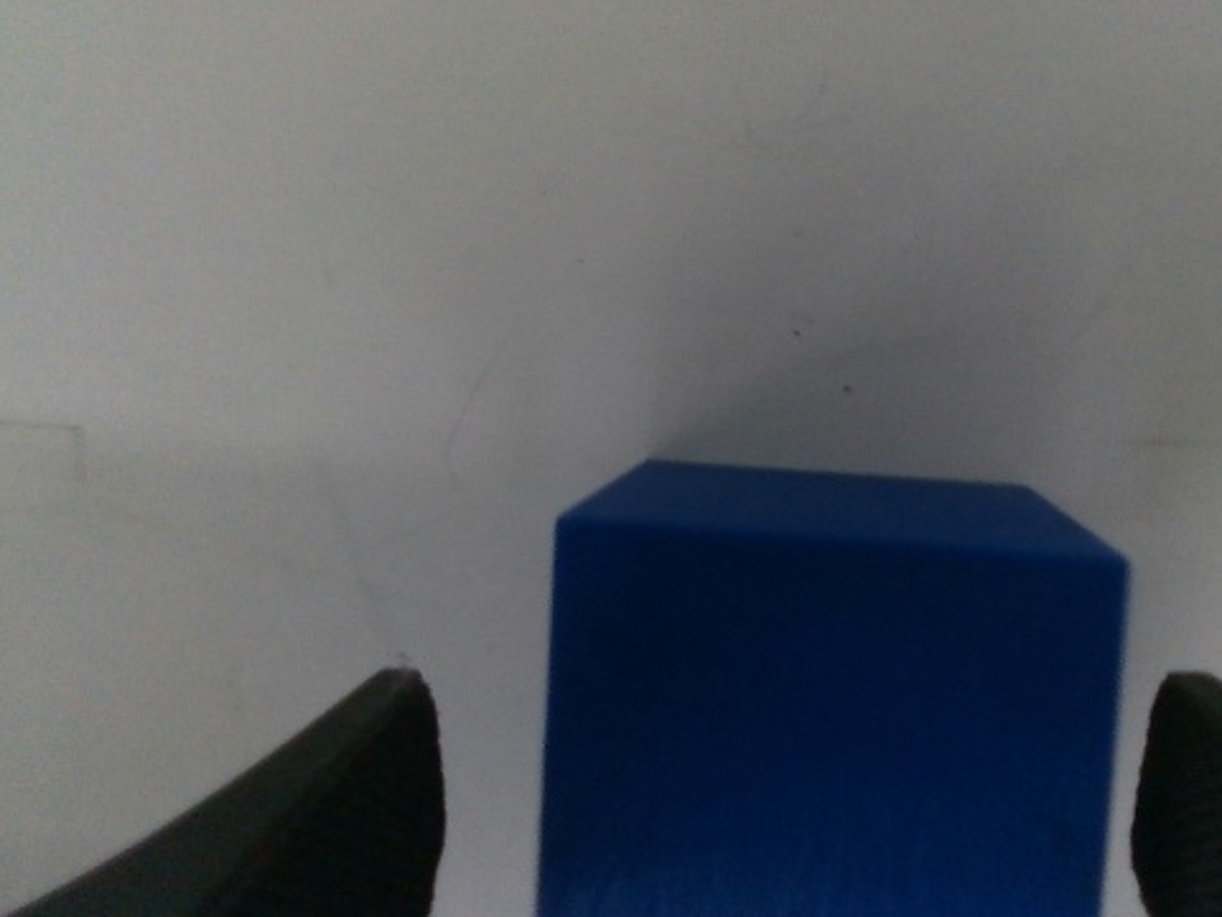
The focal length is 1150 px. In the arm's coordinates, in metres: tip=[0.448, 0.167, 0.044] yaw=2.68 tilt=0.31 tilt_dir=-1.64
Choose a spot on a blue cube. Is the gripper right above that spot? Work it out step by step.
Blue cube: at (833, 666)
Spot straight below the gripper: (788, 763)
Offset right in the picture ≈ 0.005 m
Offset up in the picture ≈ 0.013 m
Picture right, in the arm's axes = (cos(yaw), sin(yaw)) = (cos(2.68), sin(2.68)) = (-0.895, 0.445)
Picture up, in the arm's axes = (-sin(yaw), cos(yaw)) = (-0.445, -0.895)
Move = offset right × picture right + offset up × picture up = 0.005 × (-0.895, 0.445) + 0.013 × (-0.445, -0.895) = (-0.010, -0.009) m
Goal = tip + move = (0.448, 0.167) + (-0.010, -0.009) = (0.438, 0.158) m
Length of the move = √((-0.010)² + (-0.009)²) = 0.013 m
Lined up (within 0.02 m)? 0.013 < 0.02, so yes
